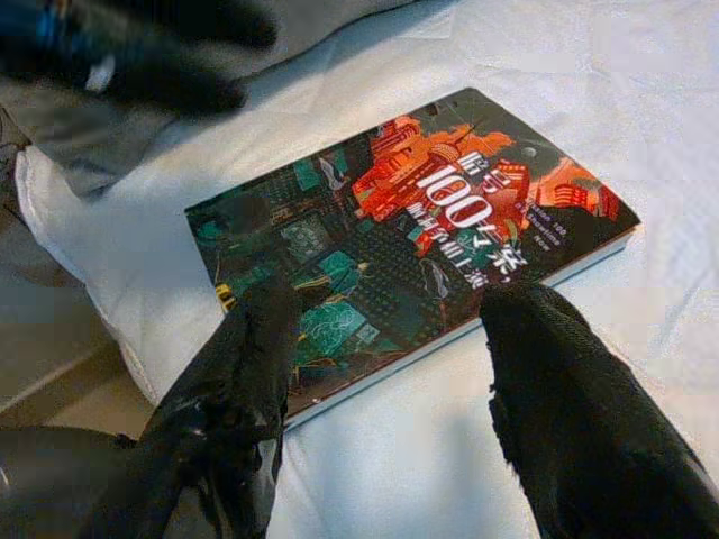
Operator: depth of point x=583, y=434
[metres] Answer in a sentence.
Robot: The distance between the lens and point x=583, y=434 is 0.064 metres.
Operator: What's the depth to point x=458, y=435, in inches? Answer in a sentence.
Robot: The camera is separated from point x=458, y=435 by 7.7 inches.
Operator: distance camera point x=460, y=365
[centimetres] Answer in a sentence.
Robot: The z-distance from the camera to point x=460, y=365 is 21.2 centimetres.
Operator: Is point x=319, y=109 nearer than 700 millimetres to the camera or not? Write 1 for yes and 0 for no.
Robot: 1
